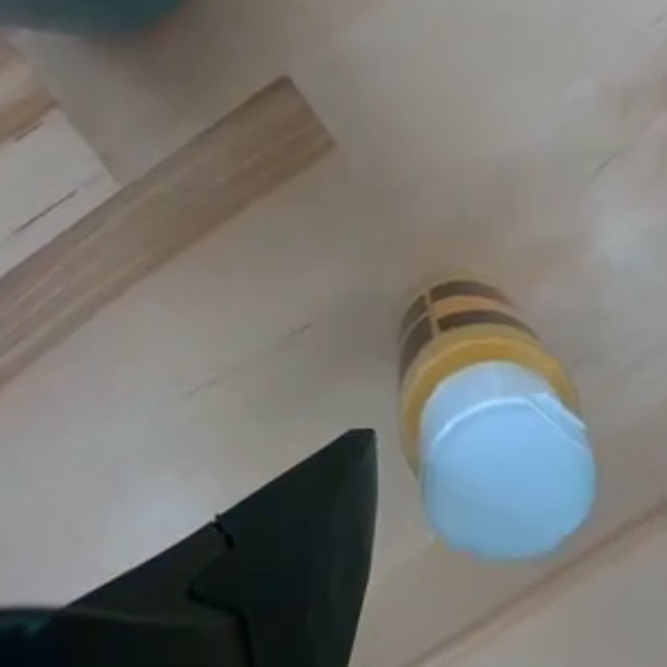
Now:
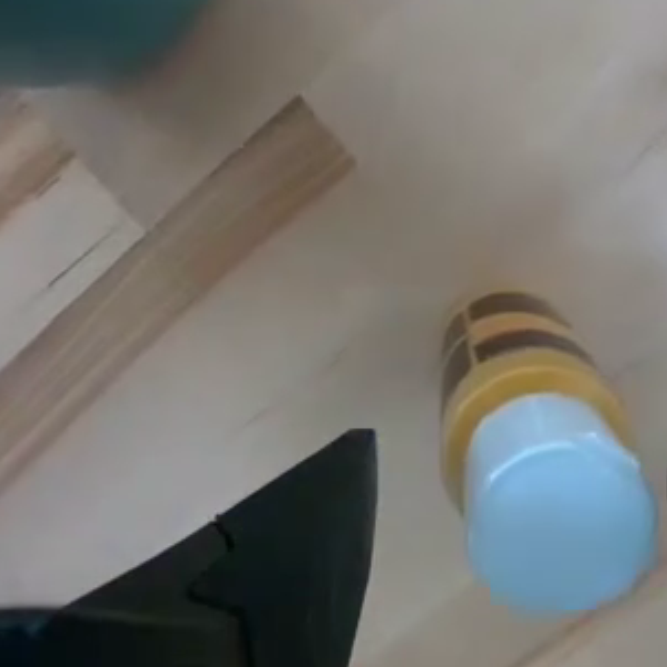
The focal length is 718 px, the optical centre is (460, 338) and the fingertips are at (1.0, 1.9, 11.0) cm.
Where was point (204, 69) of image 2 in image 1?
[196, 38]
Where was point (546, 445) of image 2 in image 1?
[503, 400]
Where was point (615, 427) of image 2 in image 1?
[565, 400]
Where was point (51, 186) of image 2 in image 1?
[31, 132]
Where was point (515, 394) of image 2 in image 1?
[475, 360]
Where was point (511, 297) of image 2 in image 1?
[470, 284]
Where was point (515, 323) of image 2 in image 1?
[476, 304]
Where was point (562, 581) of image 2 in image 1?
[508, 529]
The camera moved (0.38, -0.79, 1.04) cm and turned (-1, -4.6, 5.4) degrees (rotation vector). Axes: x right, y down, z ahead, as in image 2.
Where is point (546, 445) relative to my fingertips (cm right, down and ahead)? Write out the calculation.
Same point in image 1: (503, 400)
Lens distortion: small
Without the rotation = (503, 400) rotated by (1, 4.6, -5.4) degrees = (566, 381)
Parallax in y = 381 - 445 = -64 px
Pixels from centre = 381 - 338 = 43 px
Depth = (focal length * move down - pixels from centre * move ahead) / parallax = (718 * (-0.79) - 43 * 1.04) / (-64) = (-567.22 - 44.72) / (-64) = -611.94 / (-64) = 9.6 cm
Right of the camera = (x - centre x) * depth / focal length = (546 - 460) * 9.6 / 718 = 1.1 cm
Down from the camera = (y - centre y) * depth / focal length = (445 - 338) * 9.6 / 718 = 1.4 cm
Offset = (right, down, depth) - fingertips = (1.1, 1.4, 9.6) - (1.0, 1.9, 11.0) = (0.1, -0.5, -1.4) cm
Would the fingertips close on that exact spot? yes
